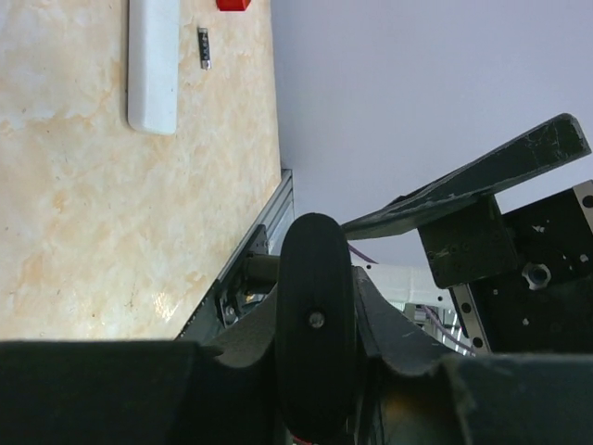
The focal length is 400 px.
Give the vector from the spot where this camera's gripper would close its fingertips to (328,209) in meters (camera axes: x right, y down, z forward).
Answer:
(0.062, -0.047, 0.753)

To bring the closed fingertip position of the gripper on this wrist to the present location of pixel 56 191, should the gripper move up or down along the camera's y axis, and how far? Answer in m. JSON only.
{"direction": "up", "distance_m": 0.040}

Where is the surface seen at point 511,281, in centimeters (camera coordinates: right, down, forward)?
(11.4, 3.1, 20.3)

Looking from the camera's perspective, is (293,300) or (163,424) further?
(293,300)

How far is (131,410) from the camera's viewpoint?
0.032m

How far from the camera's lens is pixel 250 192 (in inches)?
25.54

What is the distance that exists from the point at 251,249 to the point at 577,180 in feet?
2.071

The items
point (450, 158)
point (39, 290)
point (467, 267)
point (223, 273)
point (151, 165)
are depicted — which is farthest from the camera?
point (450, 158)

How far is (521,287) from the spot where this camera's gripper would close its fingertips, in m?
0.118

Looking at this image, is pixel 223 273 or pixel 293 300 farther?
pixel 223 273

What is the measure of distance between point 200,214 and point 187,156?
75 mm

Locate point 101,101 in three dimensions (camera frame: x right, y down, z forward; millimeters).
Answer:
(-146, -91, 312)

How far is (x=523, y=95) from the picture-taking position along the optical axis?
0.683 metres

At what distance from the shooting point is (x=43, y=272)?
0.274m

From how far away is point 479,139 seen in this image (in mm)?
740

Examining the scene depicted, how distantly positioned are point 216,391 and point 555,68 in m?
0.807

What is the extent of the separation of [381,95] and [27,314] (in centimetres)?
65.7

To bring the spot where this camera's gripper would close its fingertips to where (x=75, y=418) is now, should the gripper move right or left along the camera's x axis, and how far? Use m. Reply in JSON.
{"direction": "left", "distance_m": 0.028}

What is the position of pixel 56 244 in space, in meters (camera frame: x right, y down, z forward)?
(-0.162, 0.015, 0.282)

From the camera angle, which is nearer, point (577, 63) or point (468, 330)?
point (468, 330)

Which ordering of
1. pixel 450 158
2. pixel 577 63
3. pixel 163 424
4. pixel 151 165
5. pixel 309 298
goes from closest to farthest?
1. pixel 163 424
2. pixel 309 298
3. pixel 151 165
4. pixel 577 63
5. pixel 450 158

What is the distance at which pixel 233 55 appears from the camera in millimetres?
536

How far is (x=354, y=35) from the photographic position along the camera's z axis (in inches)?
27.82

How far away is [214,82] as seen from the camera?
49.4 centimetres

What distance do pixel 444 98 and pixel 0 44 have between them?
0.667 metres

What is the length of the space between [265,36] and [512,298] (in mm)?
592

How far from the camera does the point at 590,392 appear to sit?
32 millimetres
